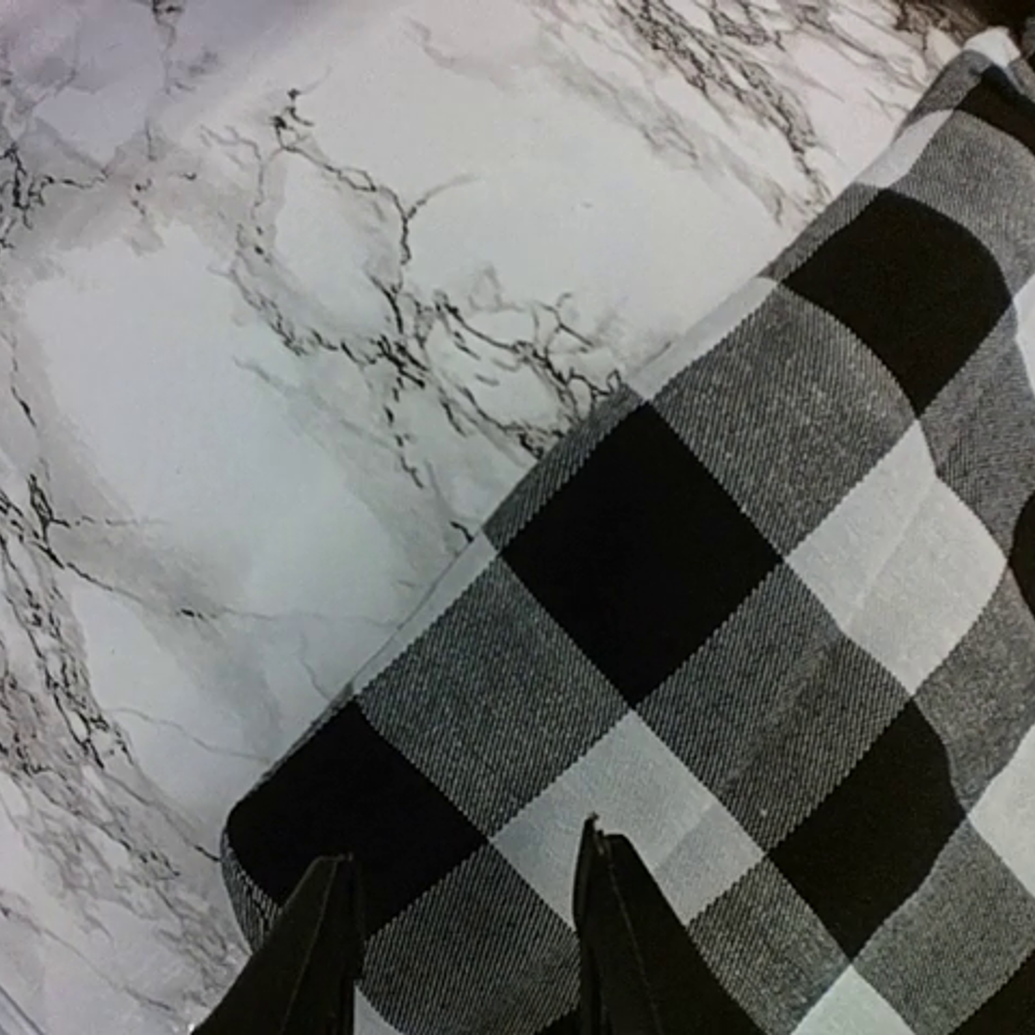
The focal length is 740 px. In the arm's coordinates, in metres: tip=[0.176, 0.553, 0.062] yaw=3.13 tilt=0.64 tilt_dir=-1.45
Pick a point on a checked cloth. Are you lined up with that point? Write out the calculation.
Checked cloth: at (807, 615)
Spot straight below the gripper: (470, 819)
Offset right in the image ≈ 0.064 m
Offset up in the image ≈ 0.037 m
Image right, in the arm's axes = (cos(yaw), sin(yaw)) = (cos(3.13), sin(3.13)) = (-1.000, 0.012)
Image up, in the arm's axes = (-sin(yaw), cos(yaw)) = (-0.012, -1.000)
Move = offset right × image right + offset up × image up = 0.064 × (-1.000, 0.012) + 0.037 × (-0.012, -1.000) = (-0.064, -0.036) m
Goal = tip + move = (0.176, 0.553) + (-0.064, -0.036) = (0.112, 0.517) m
Distance to move = √((-0.064)² + (-0.036)²) = 0.073 m
Lined up (within 0.02 m)? 0.073 ≥ 0.02, so no
